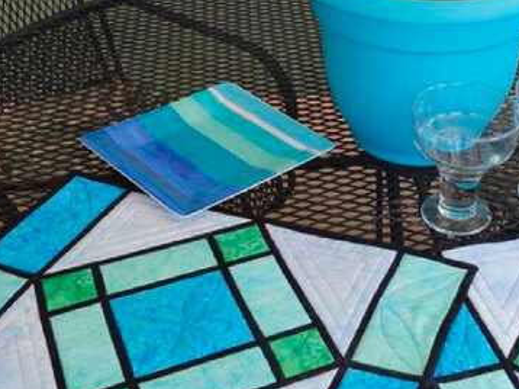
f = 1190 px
Checking: how far is the point at (74, 113) from my camera right now? Use a full sentence.
Along the camera's viewing axis, the point at (74, 113) is 1.328 m out.

Checking: how far is the turquoise flower pot at (412, 47) from my camera right now? Use a full sentence.
Along the camera's viewing axis, the turquoise flower pot at (412, 47) is 1.134 m out.

Checking: how far is the quilted placemat at (189, 350) from my camera right now? Use a full sentence.
Along the camera's viewing axis, the quilted placemat at (189, 350) is 0.996 m out.

